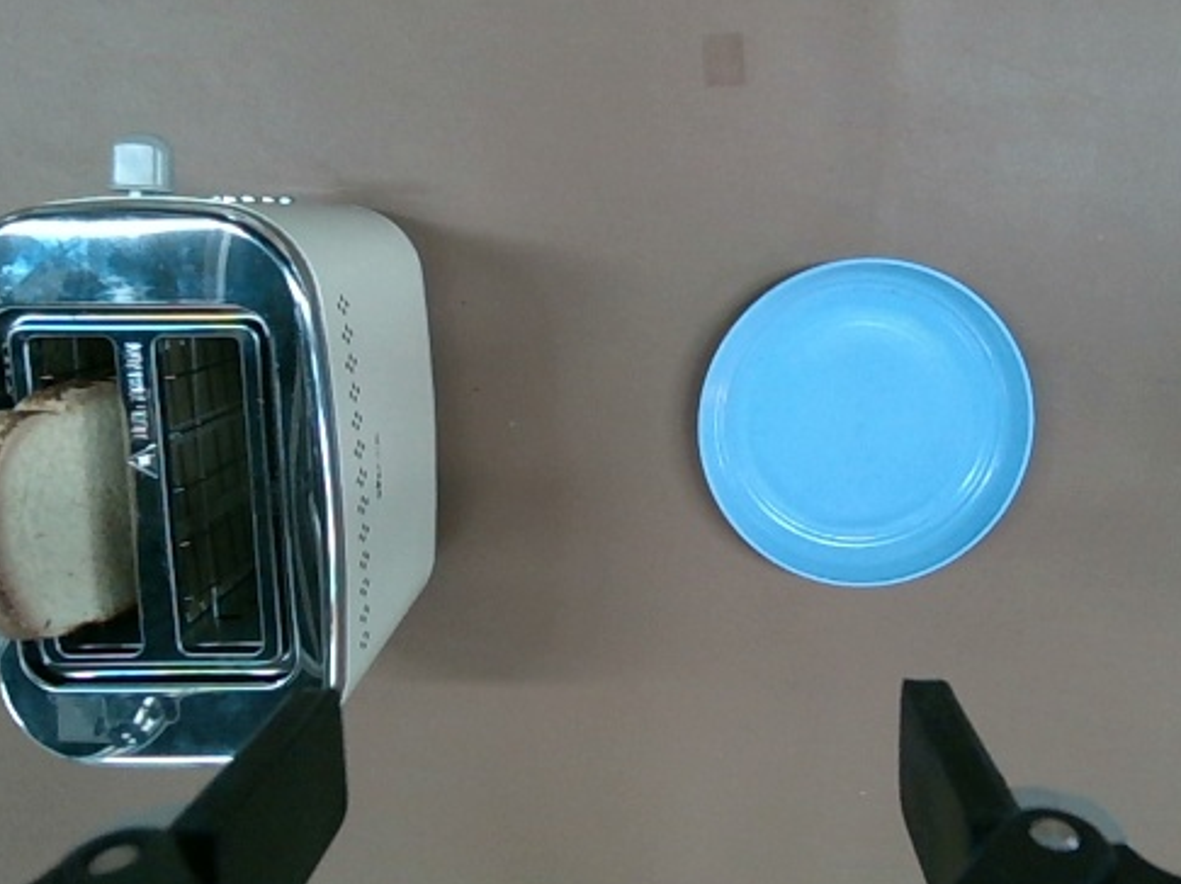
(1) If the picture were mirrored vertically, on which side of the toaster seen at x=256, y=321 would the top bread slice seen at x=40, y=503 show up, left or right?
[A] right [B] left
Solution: B
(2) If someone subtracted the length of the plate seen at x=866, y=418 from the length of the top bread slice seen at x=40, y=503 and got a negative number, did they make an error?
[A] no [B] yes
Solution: A
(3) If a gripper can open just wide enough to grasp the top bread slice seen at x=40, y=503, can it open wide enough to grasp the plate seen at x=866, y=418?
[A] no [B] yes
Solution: A
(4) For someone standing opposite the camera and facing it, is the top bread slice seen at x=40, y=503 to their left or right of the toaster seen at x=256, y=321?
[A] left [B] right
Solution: B
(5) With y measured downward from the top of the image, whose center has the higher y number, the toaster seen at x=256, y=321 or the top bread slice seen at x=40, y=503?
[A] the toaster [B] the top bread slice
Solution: B
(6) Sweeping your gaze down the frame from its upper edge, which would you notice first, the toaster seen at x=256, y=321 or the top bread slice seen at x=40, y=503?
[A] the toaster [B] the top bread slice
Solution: A
